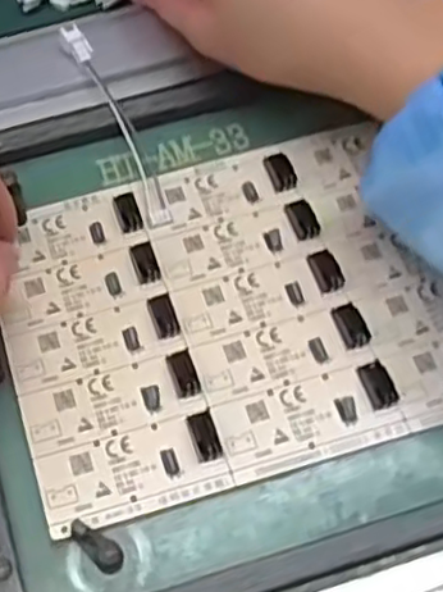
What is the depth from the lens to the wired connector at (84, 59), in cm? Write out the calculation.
Opposite edges: (67, 23), (163, 224)
Actual size parallel to the image plane ≈ 9.2 cm
Apparent size = √((163 − 67)² + (224 − 23)²) = 223 px
Focal length ≈ 800 px
Depth = focal length × actual size / apparent size = 800 × 9.2 / 223 = 33.0 cm
